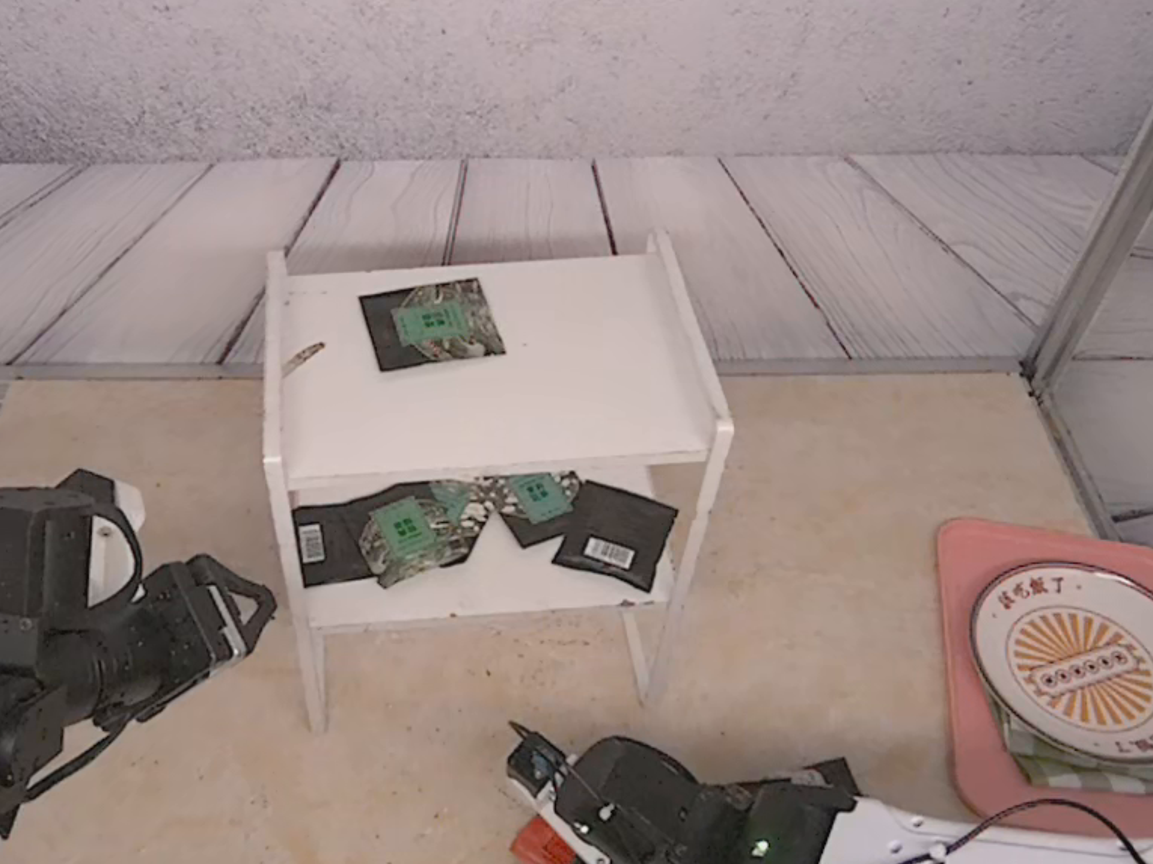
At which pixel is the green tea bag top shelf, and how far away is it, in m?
(440, 320), 0.800 m
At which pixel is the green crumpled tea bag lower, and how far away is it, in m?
(433, 528), 0.887 m
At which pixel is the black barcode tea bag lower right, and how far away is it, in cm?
(606, 533), 88.3 cm
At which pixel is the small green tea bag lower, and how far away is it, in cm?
(537, 507), 91.0 cm
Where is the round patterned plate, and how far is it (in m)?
(1088, 659), 0.986 m
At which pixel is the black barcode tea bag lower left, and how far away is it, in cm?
(326, 539), 89.1 cm
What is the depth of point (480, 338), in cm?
79.1
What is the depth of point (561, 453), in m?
0.724
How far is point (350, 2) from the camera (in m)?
0.971
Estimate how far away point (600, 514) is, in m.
0.902
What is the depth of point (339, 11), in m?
0.976
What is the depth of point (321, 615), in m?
0.849
